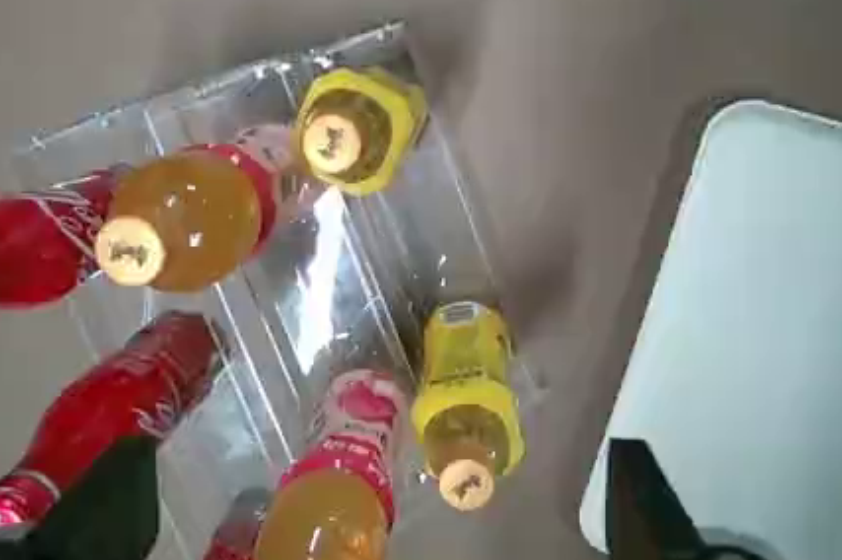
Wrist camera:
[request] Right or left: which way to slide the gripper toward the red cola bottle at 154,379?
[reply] Left.
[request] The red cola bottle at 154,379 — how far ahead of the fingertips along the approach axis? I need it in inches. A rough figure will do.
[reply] 9 in.
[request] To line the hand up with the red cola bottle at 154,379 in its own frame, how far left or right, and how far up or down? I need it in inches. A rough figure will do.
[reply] Left: 5 in, down: 3 in.
